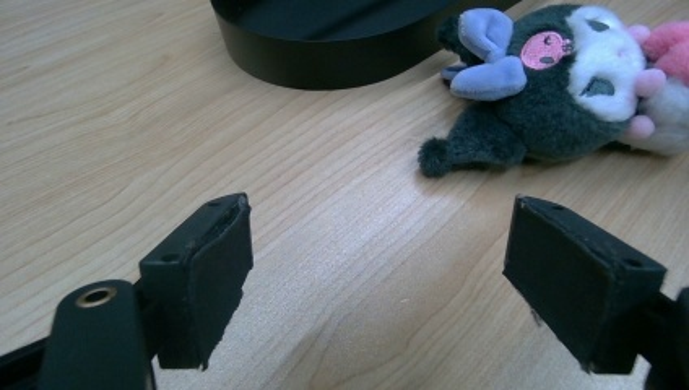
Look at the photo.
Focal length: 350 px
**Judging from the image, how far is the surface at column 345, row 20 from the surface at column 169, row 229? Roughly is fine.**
0.18 meters

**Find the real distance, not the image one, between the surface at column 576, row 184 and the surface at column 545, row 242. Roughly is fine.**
0.10 meters

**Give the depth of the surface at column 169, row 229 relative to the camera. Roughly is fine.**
0.15 meters

